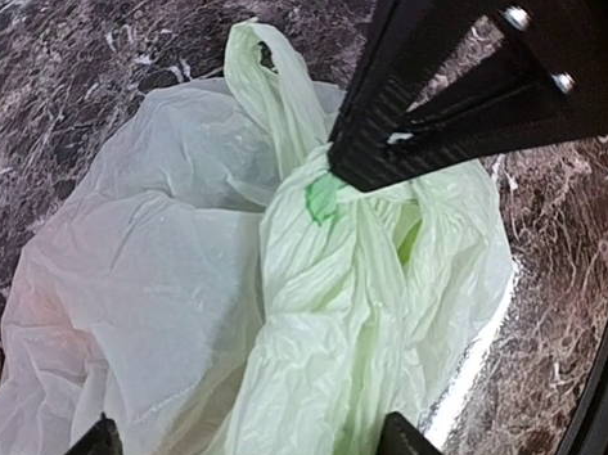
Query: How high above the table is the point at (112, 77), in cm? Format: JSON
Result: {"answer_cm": 0.0}
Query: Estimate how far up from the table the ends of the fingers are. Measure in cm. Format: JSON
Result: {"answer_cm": 14.7}
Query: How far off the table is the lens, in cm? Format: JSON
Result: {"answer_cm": 25.1}
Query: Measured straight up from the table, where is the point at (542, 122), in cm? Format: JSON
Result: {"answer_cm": 16.9}
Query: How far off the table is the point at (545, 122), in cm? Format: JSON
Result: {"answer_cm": 17.0}
